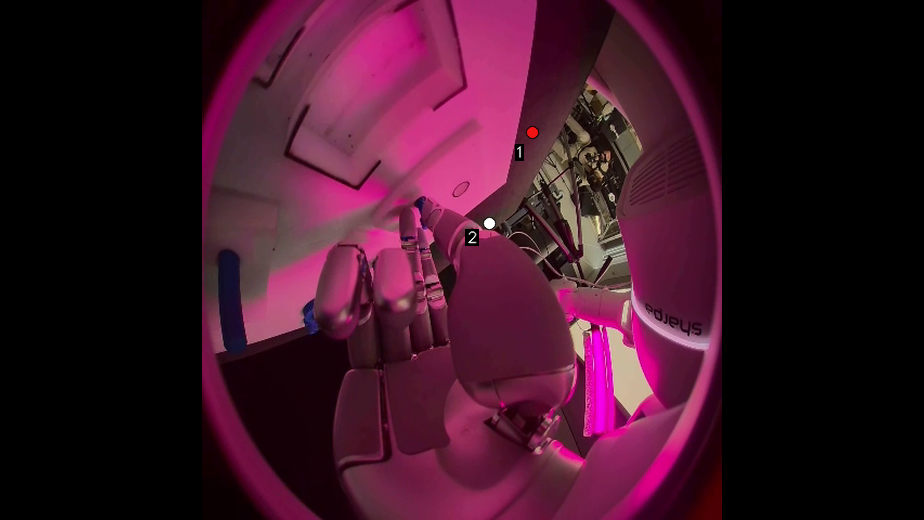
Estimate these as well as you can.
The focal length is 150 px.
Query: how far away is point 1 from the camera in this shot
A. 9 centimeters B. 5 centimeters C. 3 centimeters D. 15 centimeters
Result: D
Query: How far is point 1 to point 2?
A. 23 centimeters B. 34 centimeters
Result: B
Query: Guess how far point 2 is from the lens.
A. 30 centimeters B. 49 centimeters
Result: B
